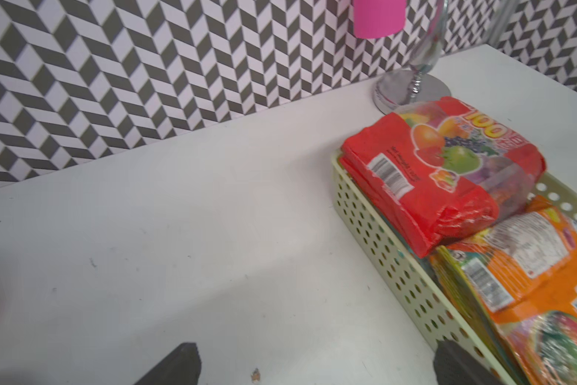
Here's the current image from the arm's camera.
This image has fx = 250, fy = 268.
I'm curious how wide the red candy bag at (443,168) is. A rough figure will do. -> 166 mm
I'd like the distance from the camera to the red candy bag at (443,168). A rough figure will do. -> 243 mm
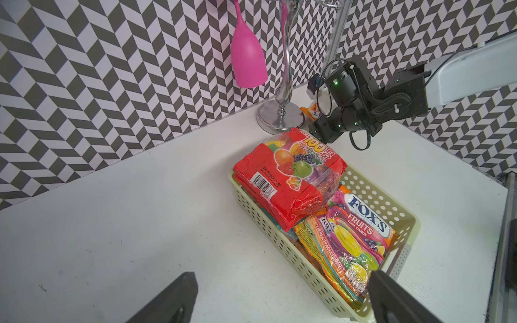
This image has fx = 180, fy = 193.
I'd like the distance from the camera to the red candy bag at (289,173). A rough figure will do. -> 311 mm
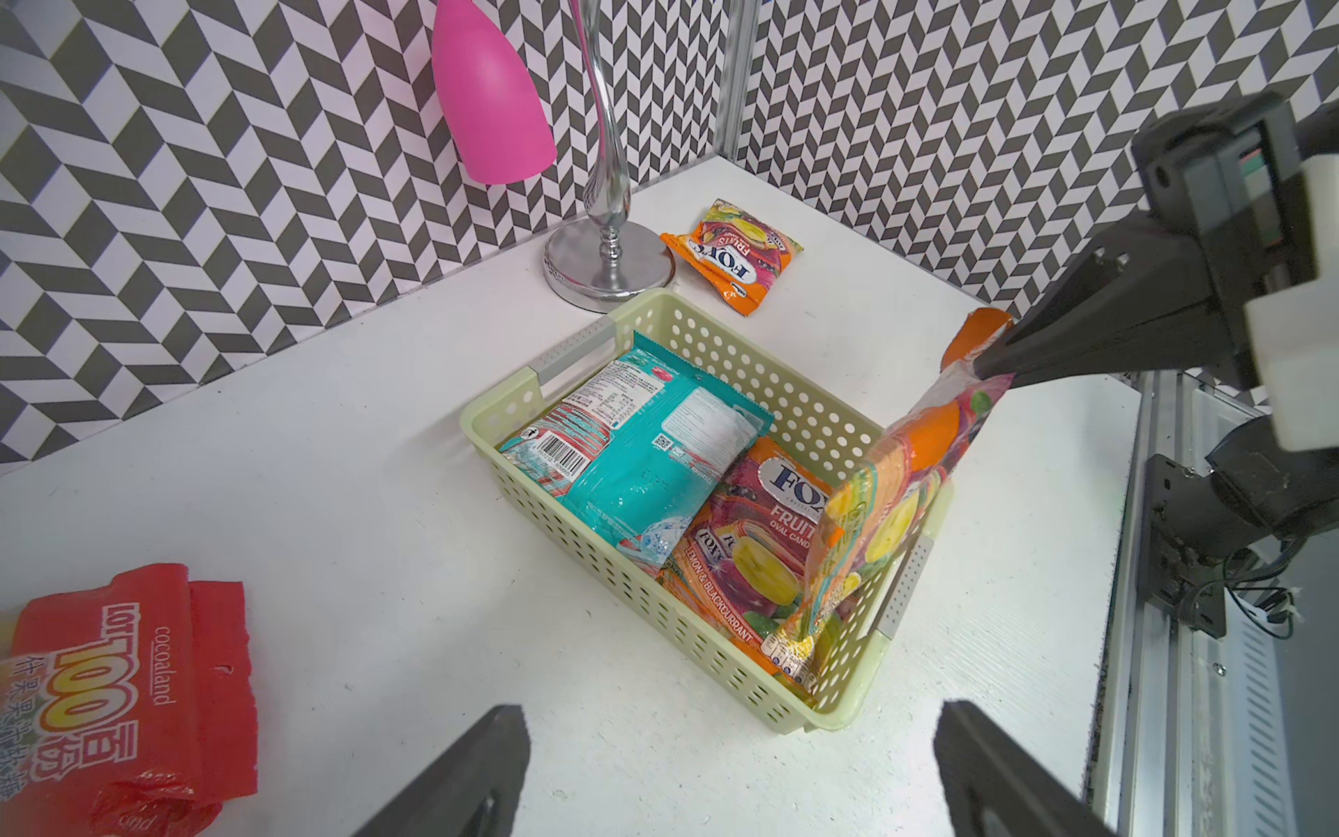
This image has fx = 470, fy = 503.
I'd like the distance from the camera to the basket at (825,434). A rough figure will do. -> 406 mm
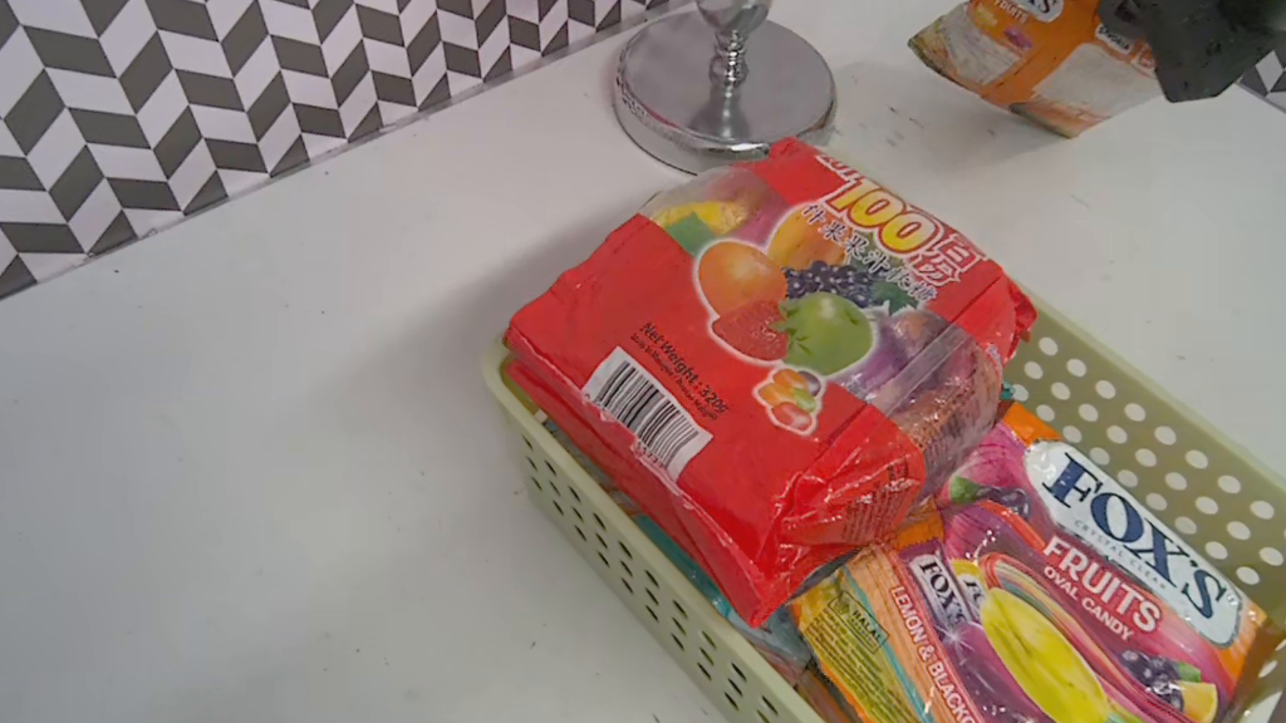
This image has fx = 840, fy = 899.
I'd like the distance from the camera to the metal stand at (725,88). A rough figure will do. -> 556 mm
